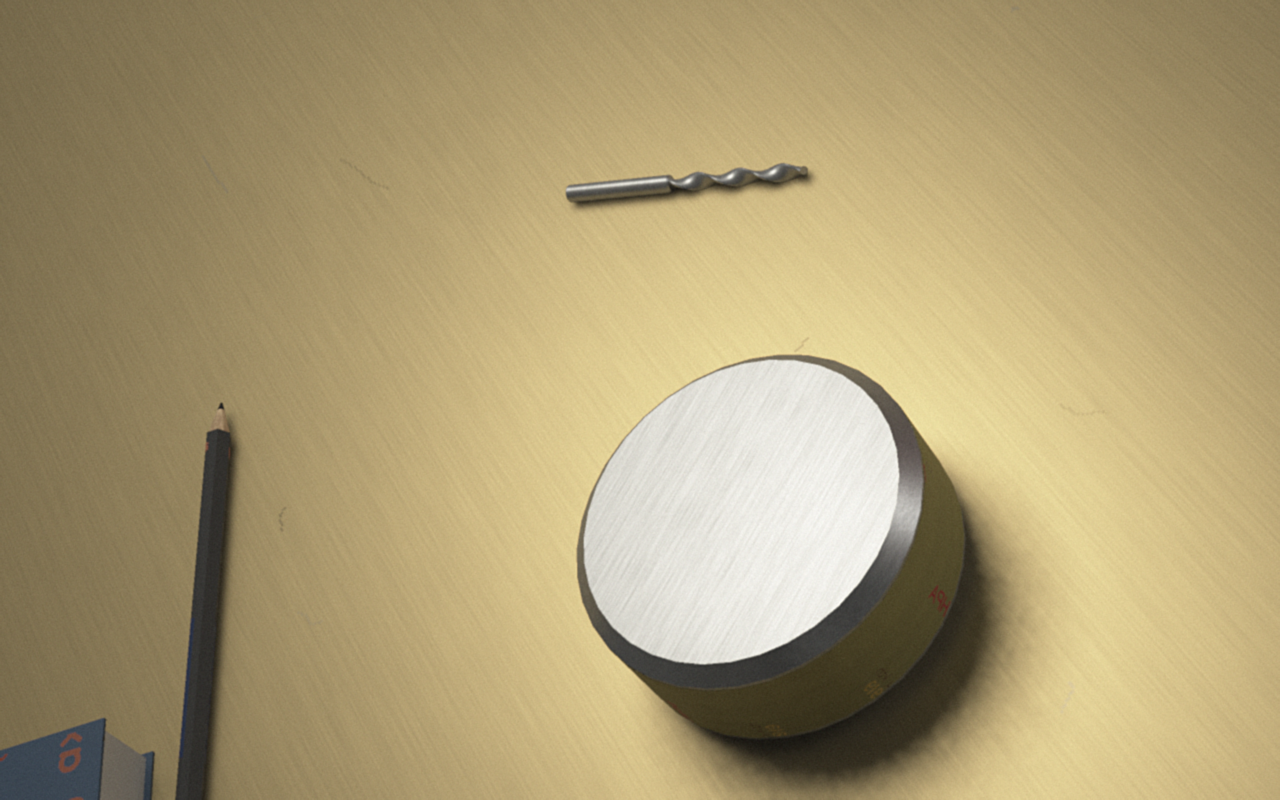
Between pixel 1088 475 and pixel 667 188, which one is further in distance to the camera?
pixel 667 188

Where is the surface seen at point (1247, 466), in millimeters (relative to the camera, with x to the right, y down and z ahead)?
(133, 15, 536)

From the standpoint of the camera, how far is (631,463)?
569mm

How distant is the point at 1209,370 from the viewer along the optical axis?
0.553m

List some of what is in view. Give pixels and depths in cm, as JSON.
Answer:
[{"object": "can", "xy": [771, 547], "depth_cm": 53.9}]

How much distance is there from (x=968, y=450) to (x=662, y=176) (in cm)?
13.1

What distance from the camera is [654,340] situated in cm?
63.3

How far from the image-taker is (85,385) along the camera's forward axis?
0.725m

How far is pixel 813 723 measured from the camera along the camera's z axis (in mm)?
543

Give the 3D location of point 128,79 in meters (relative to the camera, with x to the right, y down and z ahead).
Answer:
(-0.165, -0.104, 0.795)

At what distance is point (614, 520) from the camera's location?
22.14 inches

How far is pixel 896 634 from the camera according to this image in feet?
1.750

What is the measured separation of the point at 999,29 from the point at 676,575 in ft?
0.599

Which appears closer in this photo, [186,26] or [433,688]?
[433,688]

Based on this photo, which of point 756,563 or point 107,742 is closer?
point 756,563

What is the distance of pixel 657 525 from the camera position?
21.89 inches

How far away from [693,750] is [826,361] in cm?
9.4
